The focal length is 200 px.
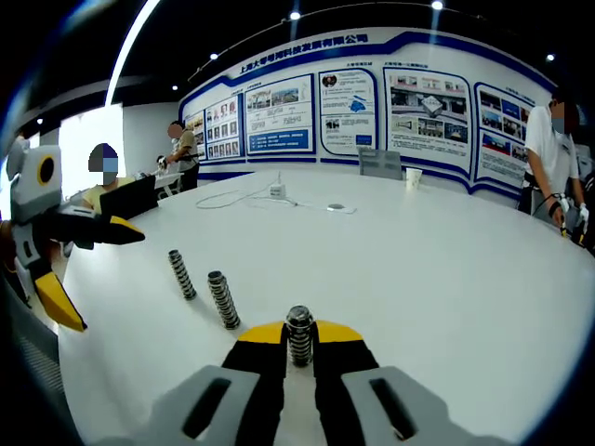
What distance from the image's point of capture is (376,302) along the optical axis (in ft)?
0.588

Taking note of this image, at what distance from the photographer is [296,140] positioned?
7.622 ft

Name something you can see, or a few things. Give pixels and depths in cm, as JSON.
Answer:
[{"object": "table", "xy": [446, 251], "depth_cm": 25.7}]

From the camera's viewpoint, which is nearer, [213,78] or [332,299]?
[332,299]

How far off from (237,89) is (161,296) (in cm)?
335.6

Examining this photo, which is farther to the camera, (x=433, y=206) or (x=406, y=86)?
(x=406, y=86)

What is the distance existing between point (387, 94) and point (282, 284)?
217.8 centimetres

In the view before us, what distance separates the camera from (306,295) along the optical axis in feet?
0.643

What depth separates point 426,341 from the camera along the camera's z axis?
124mm

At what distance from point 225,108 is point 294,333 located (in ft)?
11.836

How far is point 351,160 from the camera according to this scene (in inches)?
81.23

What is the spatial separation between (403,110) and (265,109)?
1.814m

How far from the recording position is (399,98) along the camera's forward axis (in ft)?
4.845

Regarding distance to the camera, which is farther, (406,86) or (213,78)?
(213,78)

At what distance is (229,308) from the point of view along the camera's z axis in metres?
0.146

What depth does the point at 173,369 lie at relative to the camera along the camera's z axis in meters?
0.101

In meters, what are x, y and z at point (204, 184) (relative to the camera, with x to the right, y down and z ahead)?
(-2.099, -0.988, 3.792)

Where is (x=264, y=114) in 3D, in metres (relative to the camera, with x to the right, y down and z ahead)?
(-0.516, -1.630, 2.389)
